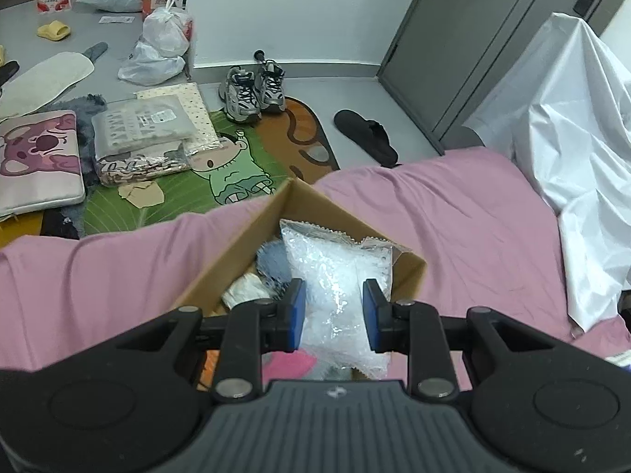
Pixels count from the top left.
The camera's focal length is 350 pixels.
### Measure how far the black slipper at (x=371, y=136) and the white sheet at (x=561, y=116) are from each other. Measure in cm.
About 70.2 cm.

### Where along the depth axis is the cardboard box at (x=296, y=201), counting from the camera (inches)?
About 13.0 in.

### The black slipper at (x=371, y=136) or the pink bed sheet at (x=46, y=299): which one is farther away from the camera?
The black slipper.

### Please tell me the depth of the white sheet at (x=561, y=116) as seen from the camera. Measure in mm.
About 602 mm.

